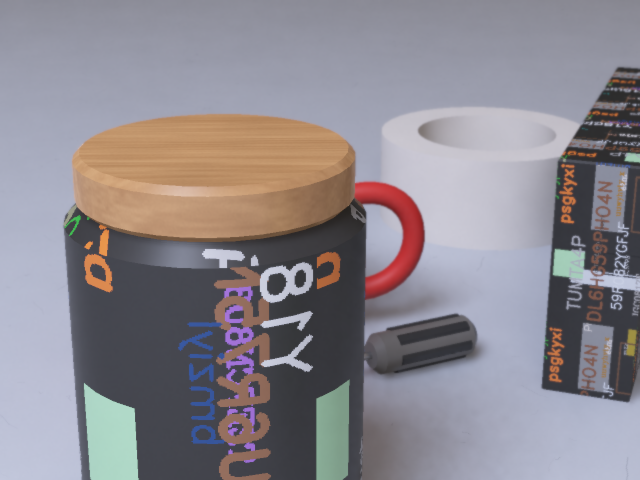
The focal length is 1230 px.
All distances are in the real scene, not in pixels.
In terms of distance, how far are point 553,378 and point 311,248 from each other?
0.651 ft

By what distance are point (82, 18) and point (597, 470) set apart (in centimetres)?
98.2

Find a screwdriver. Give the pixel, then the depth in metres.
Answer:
(420, 344), 0.501 metres

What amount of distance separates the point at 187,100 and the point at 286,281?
0.65m

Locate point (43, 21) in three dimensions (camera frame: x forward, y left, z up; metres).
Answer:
(1.279, 0.287, 0.227)

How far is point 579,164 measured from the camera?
45.7 cm

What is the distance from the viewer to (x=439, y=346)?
50.5cm

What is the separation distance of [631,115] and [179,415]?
277 mm

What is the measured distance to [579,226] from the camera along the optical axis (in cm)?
46.5

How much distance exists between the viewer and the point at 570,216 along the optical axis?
18.31 inches

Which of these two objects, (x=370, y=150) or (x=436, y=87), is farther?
(x=436, y=87)

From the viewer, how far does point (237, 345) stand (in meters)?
0.32

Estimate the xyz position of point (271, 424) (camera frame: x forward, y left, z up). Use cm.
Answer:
(33.1, 1.3, -5.0)

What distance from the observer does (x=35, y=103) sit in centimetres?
94.2

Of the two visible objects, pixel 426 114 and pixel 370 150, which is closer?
pixel 426 114

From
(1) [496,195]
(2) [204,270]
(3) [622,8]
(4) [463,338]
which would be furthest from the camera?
(3) [622,8]

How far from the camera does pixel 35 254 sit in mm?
634

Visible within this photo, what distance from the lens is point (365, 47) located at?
1.15 metres
